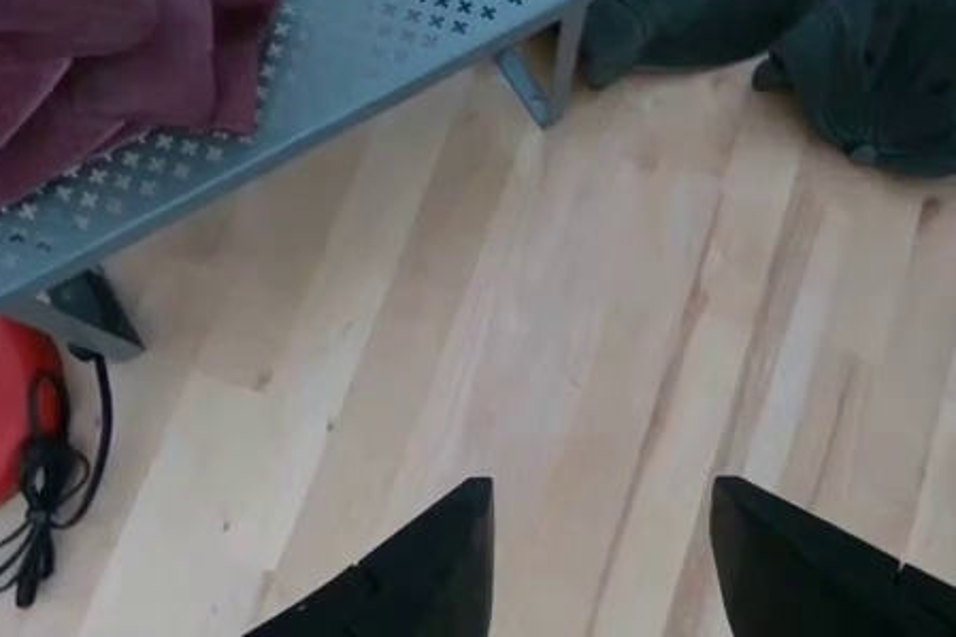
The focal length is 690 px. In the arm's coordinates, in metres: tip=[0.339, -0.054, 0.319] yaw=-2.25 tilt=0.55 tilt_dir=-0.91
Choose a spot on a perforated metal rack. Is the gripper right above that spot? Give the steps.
Perforated metal rack: pixel (367, 45)
Where the gripper would land: (481, 509)
Offset right in the picture ~ -0.066 m
Offset up in the picture ~ 0.215 m
Picture right, in the arm's axes = (cos(yaw), sin(yaw)) = (cos(-2.25), sin(-2.25)) = (-0.628, -0.778)
Picture up, in the arm's axes = (-sin(yaw), cos(yaw)) = (0.778, -0.628)
Move = offset right * picture right + offset up * picture up = -0.066 * (-0.628, -0.778) + 0.215 * (0.778, -0.628) = (0.209, -0.084) m
New position = tip + move = (0.339, -0.054) + (0.209, -0.084) = (0.548, -0.138) m
Length of the move = sqrt(0.209**2 + (-0.084)**2) = 0.225 m
Lined up (within 0.02 m)? 0.225 >= 0.02, so no
